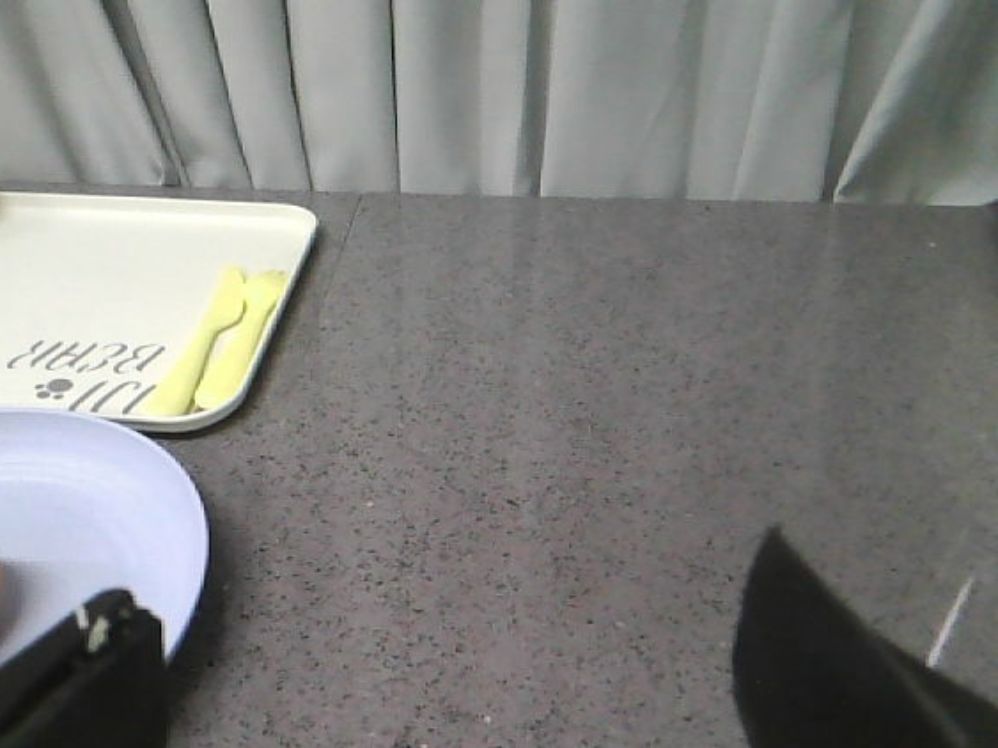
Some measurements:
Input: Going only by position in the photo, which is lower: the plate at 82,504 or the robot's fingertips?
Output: the robot's fingertips
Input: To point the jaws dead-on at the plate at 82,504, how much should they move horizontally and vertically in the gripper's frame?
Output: 16.3cm to the left / 11.4cm down
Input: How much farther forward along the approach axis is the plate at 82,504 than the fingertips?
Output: about 26.4cm
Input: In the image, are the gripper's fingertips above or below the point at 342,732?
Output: above
